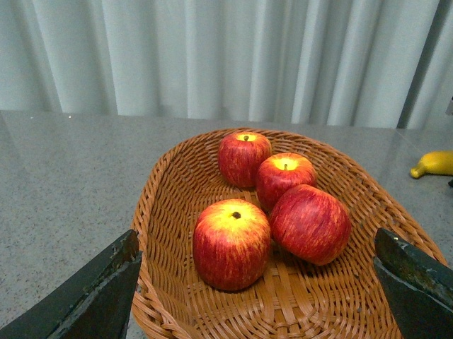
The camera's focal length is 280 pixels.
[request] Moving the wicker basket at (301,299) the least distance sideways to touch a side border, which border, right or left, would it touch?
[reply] right
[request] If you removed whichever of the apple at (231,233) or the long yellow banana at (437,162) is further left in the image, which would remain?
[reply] the long yellow banana
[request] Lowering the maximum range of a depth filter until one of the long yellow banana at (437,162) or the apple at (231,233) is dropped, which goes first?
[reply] the long yellow banana
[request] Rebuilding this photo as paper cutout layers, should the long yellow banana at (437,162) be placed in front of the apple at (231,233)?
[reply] no
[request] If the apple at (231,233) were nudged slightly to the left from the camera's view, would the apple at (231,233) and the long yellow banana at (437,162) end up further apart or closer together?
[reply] further apart
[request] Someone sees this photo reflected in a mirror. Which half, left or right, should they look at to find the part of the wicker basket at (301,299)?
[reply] left
